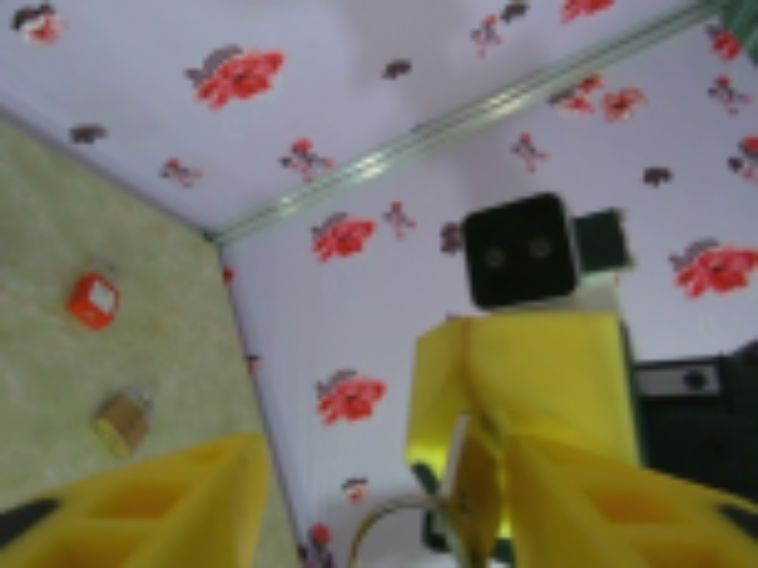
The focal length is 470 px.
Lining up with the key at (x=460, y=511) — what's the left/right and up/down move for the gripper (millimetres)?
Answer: Right: 14 mm, down: 2 mm
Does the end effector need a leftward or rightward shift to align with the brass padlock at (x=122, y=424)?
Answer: Left
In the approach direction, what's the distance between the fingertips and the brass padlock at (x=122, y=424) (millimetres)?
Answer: 242 mm
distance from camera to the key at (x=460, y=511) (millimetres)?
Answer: 81 mm
